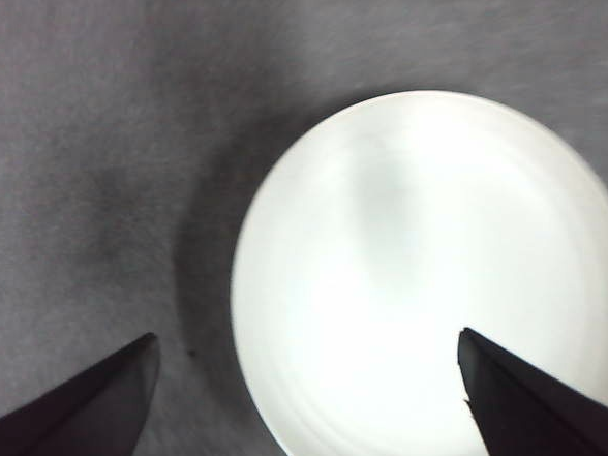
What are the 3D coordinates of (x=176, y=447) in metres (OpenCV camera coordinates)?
(-0.061, 0.104, 0.225)

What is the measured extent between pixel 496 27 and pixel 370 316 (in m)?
0.186

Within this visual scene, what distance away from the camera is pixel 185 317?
0.768 feet

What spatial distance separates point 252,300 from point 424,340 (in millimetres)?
92

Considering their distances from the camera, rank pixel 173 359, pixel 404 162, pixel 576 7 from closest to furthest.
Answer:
pixel 173 359
pixel 404 162
pixel 576 7

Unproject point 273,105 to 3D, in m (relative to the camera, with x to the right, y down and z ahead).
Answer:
(-0.016, -0.066, 0.255)

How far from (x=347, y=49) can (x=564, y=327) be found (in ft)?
0.625

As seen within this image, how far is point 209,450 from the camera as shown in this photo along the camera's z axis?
22.6 centimetres

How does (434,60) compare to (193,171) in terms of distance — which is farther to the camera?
(434,60)

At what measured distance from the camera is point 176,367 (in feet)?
0.755

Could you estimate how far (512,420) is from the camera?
0.093m

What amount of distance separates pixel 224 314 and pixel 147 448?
2.77 inches

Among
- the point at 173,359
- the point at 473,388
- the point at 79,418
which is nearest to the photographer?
the point at 79,418

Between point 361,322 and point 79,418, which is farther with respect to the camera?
point 361,322

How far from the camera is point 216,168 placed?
24.6 cm

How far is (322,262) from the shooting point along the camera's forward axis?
0.801 ft

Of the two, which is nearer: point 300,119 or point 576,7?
point 300,119

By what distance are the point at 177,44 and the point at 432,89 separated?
14.2 cm

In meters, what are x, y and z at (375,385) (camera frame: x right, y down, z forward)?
(0.036, 0.079, 0.236)

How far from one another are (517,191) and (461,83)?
0.070 m

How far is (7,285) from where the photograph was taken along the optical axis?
22.6 cm

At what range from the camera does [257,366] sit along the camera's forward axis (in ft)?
0.709

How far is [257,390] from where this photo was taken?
21.1 centimetres
